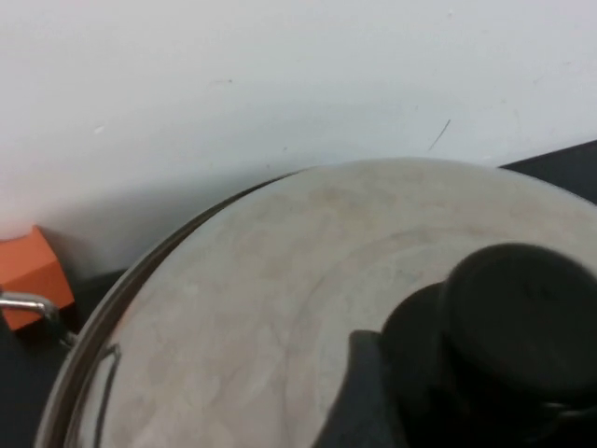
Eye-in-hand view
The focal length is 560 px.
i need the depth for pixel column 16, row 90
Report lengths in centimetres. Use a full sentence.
Pixel column 16, row 90 lies at roughly 25.8 cm from the camera.

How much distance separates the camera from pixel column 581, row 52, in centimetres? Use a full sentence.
The range from the camera to pixel column 581, row 52 is 40.2 cm.

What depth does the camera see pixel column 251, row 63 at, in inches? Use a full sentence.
The distance between the lens and pixel column 251, row 63 is 11.8 in.

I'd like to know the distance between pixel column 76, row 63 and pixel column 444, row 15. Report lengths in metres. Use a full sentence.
The vector from pixel column 76, row 63 to pixel column 444, row 15 has a length of 0.205 m.

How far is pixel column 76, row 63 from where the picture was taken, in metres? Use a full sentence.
Pixel column 76, row 63 appears at a camera distance of 0.261 m.

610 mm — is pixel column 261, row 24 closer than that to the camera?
yes

